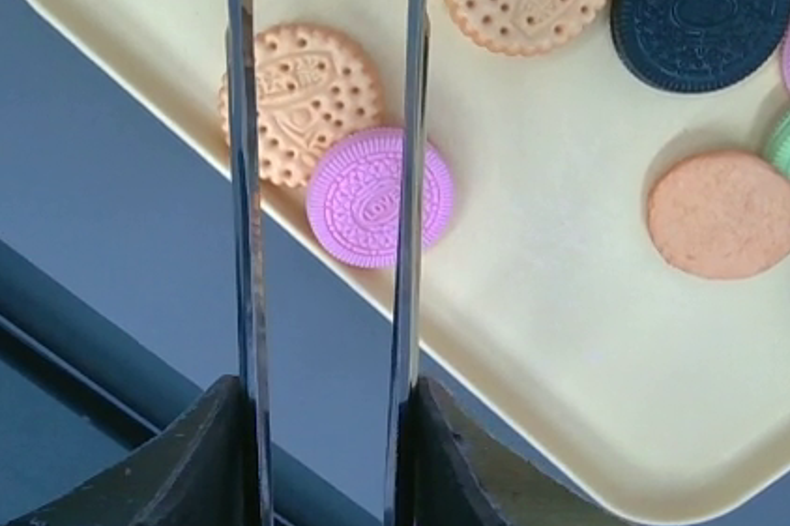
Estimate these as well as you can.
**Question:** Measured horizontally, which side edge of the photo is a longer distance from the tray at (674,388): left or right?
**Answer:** Left.

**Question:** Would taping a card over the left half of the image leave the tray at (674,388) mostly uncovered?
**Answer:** Yes.

